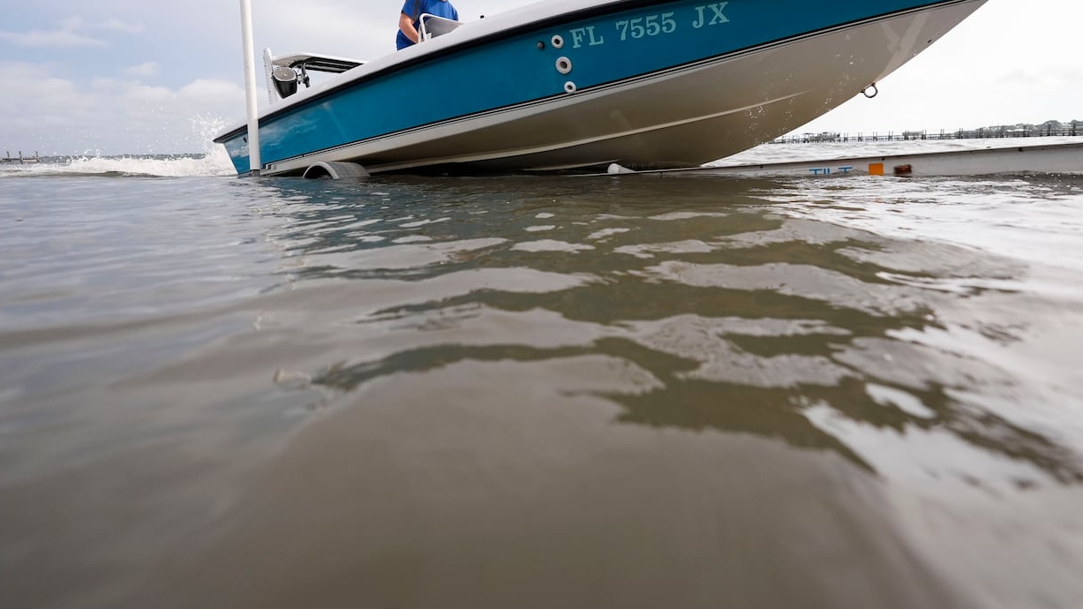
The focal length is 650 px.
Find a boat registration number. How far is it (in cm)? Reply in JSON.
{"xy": [650, 25], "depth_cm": 322.2}
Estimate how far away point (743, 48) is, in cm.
320.3
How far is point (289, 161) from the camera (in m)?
4.82
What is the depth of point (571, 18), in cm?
329.9
